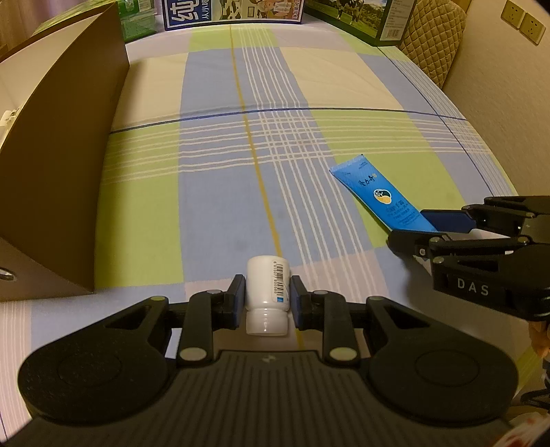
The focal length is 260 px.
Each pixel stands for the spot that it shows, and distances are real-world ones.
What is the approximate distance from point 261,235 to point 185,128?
0.463 ft

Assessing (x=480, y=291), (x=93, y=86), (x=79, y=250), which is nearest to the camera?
(x=480, y=291)

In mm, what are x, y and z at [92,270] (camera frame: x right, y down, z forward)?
(-135, 40, 159)

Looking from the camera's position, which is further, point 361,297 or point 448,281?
point 361,297

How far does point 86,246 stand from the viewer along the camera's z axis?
15.7cm

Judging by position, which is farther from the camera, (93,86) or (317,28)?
(317,28)

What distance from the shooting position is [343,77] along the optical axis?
1.051ft

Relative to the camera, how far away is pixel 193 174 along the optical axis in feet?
0.70

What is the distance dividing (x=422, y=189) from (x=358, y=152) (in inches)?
3.07

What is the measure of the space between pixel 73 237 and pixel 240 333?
0.13 meters

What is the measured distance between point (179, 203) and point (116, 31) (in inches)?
10.35

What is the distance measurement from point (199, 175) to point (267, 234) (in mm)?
80

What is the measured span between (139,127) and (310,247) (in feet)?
0.70

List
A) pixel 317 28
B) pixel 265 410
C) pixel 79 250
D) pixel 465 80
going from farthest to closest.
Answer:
pixel 465 80 > pixel 317 28 > pixel 79 250 > pixel 265 410

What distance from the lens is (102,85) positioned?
0.663 ft

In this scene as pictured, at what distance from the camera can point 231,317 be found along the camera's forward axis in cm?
10.2

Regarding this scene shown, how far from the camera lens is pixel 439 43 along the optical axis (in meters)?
0.54

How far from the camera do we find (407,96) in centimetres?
32.3

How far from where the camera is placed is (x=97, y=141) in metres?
0.20

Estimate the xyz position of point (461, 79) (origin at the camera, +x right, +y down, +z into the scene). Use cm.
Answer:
(70.3, -50.8, 63.4)

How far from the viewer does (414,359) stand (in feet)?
0.17

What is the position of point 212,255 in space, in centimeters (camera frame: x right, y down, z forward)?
(-4.1, 2.7, 18.1)

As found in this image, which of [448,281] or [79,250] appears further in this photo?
[79,250]
